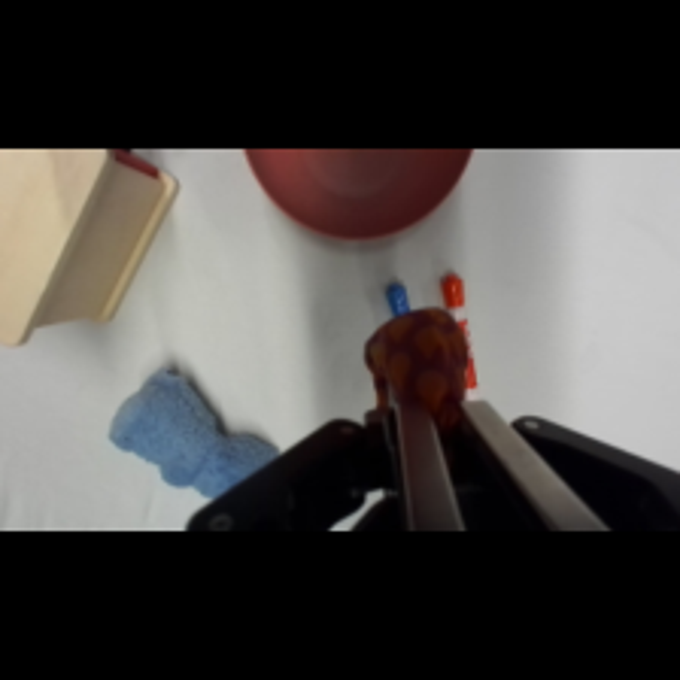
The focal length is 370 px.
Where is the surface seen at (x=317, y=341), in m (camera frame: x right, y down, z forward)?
(-0.024, -0.003, 0.357)

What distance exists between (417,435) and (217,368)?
0.987ft

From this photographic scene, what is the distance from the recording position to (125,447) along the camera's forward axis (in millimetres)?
304

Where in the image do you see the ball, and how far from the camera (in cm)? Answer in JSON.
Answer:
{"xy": [417, 359], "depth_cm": 12.4}

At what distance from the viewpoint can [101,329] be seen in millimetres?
357

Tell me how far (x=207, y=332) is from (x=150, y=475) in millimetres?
167

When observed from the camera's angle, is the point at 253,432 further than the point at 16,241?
Yes

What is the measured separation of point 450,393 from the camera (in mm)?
119

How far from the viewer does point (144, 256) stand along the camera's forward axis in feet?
1.125

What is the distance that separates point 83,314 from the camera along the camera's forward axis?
0.317 m

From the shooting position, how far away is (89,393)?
0.369 m

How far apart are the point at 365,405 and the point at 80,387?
286 mm

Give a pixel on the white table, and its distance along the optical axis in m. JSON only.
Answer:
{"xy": [289, 320], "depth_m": 0.354}

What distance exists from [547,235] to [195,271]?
1.078 feet

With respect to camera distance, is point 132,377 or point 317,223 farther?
point 132,377

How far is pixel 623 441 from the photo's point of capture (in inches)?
14.67

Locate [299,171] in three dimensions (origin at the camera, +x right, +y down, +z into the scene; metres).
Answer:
(-0.037, -0.153, 0.323)

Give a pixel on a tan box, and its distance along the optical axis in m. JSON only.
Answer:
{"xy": [74, 235], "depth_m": 0.241}

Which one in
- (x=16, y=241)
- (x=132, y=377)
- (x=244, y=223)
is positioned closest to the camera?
(x=16, y=241)

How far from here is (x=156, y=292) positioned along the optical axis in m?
0.350
